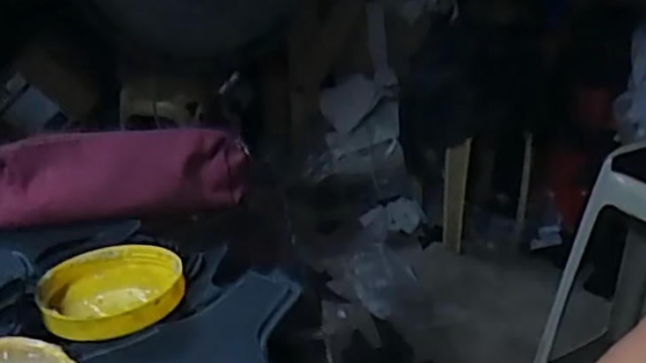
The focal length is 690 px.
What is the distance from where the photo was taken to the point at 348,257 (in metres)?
1.886

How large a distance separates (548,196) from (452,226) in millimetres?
299

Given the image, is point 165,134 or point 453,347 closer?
point 165,134

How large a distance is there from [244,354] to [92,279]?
14.9cm

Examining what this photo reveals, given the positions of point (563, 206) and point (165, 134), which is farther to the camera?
point (563, 206)

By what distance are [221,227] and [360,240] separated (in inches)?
49.65

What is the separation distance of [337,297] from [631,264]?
2.362 ft

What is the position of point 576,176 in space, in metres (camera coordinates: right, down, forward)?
(0.702, -0.015, 1.902)

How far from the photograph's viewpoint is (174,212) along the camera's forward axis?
25.77 inches

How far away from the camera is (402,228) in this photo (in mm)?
2073

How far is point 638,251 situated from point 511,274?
1.452 feet

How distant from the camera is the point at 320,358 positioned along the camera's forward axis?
45.8cm

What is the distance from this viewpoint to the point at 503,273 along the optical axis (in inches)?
72.47

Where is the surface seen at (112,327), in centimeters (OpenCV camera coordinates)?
(-13.1, 9.1, 43.3)

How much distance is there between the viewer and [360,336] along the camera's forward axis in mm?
1624

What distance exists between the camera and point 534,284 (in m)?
1.773

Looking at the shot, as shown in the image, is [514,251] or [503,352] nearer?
[503,352]

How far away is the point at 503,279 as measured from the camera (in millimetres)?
1819

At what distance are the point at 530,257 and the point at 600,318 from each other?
0.246 metres

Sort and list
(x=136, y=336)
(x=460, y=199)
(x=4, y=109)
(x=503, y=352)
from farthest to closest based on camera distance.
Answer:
(x=4, y=109), (x=460, y=199), (x=503, y=352), (x=136, y=336)

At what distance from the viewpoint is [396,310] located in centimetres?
169.5

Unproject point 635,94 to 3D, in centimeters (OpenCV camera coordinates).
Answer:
(77.1, -21.5, 169.1)

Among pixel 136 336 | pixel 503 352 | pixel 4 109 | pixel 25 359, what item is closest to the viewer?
pixel 25 359
